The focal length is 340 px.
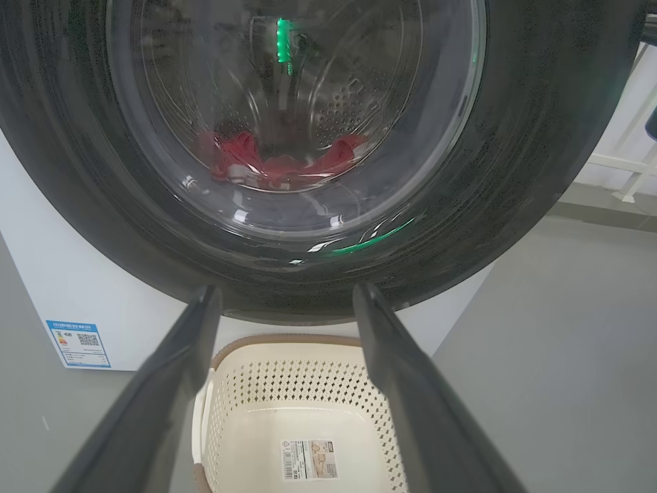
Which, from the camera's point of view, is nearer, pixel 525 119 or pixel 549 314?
pixel 525 119

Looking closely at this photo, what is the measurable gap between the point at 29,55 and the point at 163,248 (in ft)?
0.642

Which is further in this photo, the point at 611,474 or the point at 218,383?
the point at 611,474

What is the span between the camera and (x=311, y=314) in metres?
0.415

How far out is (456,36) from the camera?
31.4cm

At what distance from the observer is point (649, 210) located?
1505 millimetres

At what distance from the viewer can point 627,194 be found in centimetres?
153.3

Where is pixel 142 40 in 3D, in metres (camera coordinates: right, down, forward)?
(-0.167, -0.188, 0.286)

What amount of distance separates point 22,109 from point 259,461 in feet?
1.693

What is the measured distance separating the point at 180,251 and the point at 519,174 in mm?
345

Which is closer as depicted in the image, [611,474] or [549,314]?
[611,474]

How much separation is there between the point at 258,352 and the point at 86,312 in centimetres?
25.0

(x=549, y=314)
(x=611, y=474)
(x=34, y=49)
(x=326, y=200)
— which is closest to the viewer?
(x=34, y=49)

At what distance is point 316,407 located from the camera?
56.1cm

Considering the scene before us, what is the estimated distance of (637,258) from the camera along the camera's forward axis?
136.7 centimetres

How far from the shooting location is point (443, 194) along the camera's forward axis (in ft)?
1.164

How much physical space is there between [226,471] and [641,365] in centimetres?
100.9

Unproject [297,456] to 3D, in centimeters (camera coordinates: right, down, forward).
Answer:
(-4.7, 32.3, 49.1)

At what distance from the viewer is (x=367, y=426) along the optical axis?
55.2cm

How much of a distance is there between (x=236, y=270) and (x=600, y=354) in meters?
0.946

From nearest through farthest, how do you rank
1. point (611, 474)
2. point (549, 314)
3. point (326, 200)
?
point (326, 200) → point (611, 474) → point (549, 314)

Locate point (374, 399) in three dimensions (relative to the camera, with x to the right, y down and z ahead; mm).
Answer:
(75, 256, 554)

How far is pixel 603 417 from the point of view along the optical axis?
2.308 feet
